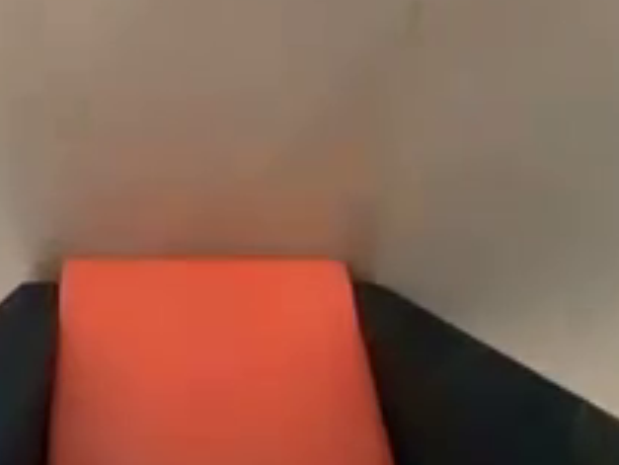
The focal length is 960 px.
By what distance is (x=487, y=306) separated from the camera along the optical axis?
0.102 m

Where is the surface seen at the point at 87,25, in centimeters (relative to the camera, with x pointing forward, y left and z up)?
(7.5, 1.8, 1.7)

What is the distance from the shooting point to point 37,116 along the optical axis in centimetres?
8.0

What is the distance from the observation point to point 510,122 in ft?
0.284

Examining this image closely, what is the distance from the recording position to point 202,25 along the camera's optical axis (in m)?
0.076

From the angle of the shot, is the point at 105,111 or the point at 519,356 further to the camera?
the point at 519,356

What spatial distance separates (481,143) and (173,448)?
37 millimetres

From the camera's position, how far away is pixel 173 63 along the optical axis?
7.8 cm

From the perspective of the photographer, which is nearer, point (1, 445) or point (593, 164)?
point (1, 445)

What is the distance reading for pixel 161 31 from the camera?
0.250 feet

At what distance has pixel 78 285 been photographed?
9.0 cm

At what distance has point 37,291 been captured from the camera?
0.095 metres

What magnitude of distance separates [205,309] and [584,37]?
4.0 cm

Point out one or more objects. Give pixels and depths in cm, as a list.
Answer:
- orange-red cube block [211, 419]: 8.5 cm

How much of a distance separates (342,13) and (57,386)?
0.132 ft

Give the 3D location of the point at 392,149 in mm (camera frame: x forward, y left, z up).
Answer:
(87, -7, 7)

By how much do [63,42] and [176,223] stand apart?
22mm

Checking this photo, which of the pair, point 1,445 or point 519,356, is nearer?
point 1,445
